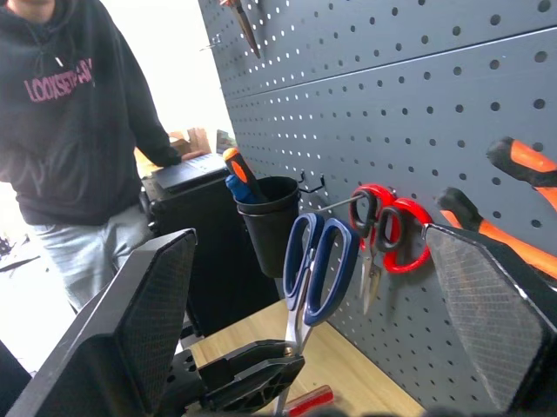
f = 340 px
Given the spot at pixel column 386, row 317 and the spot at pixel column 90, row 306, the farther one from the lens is the spot at pixel column 386, row 317.
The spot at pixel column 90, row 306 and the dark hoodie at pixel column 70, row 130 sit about 96.4 centimeters from each other.
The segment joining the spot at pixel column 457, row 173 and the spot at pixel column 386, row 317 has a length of 24.9 centimeters.
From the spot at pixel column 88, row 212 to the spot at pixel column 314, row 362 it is 74.0 centimeters.
